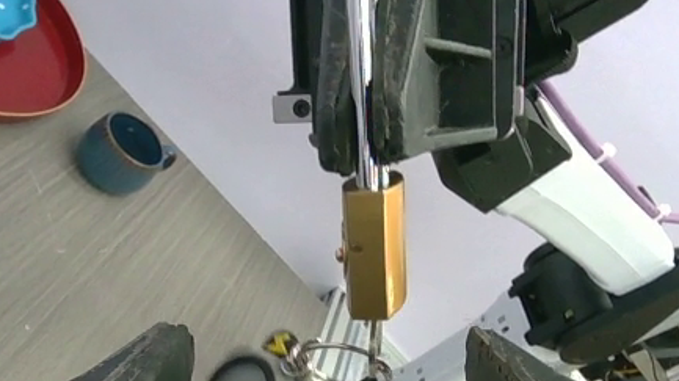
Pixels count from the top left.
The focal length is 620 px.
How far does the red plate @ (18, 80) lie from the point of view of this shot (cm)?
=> It's 66.8 centimeters away.
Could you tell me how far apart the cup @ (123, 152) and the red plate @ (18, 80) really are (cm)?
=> Roughly 14.7 centimeters in a straight line.
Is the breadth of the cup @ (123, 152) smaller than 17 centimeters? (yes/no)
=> Yes
